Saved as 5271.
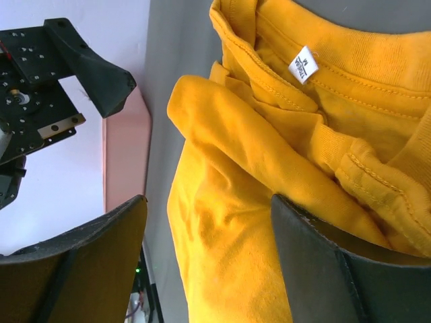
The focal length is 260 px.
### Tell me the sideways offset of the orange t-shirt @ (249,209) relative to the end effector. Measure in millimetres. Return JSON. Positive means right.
{"right_mm": 23}

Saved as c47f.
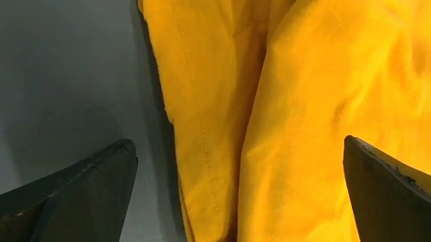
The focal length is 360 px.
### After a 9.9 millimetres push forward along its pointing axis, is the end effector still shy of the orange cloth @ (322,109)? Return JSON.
{"estimate": true}

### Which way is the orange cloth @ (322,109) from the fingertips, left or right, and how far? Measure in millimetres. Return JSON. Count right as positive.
{"right_mm": 39}

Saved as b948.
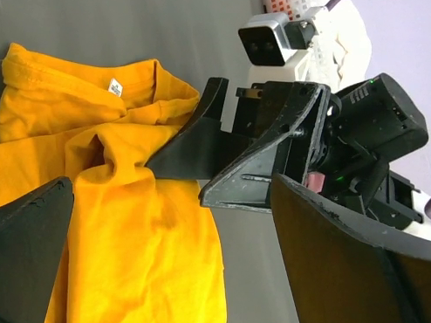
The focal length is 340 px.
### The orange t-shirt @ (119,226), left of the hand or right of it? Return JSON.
{"estimate": "left"}

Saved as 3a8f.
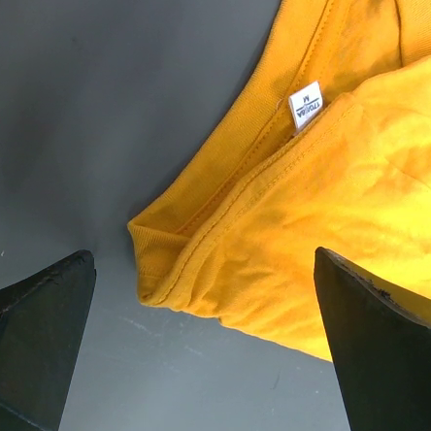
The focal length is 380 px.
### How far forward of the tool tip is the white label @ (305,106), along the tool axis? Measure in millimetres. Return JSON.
{"estimate_mm": 54}

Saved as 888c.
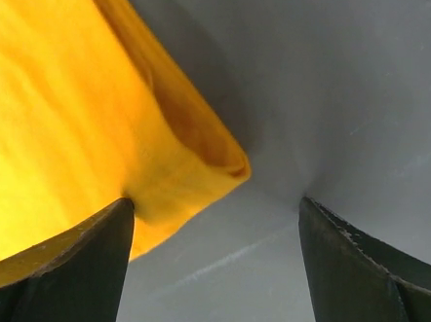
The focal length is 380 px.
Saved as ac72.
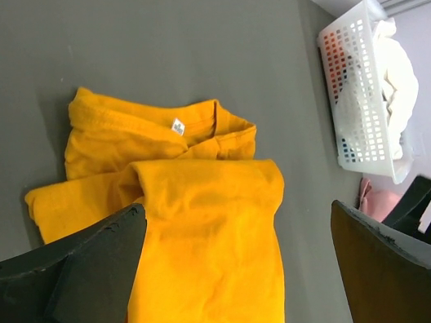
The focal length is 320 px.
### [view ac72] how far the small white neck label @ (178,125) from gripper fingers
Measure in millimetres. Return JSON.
{"estimate_mm": 145}

